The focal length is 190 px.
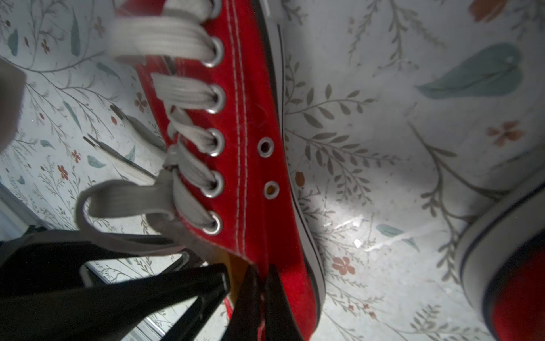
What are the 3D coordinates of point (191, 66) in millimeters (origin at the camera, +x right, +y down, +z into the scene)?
(-26, -34, 69)

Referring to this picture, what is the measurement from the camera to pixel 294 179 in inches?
4.87

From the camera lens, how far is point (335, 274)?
0.131m

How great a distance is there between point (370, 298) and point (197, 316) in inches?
4.31

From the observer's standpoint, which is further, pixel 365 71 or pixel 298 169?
pixel 298 169

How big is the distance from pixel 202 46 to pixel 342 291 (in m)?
0.157

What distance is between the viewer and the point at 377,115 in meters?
0.098

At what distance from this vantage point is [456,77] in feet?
0.273

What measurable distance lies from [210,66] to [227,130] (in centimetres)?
2.2

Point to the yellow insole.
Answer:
(237, 266)

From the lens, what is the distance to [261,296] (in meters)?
0.077

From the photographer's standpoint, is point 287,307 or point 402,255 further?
point 402,255

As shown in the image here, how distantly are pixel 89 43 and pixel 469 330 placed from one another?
0.325m

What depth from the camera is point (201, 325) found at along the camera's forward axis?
0.289 ft

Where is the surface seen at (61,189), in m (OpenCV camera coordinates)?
(-0.265, 0.028, 0.250)

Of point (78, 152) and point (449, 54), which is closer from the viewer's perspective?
point (449, 54)

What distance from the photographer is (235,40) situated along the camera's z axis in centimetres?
6.9

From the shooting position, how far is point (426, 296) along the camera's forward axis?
0.113m
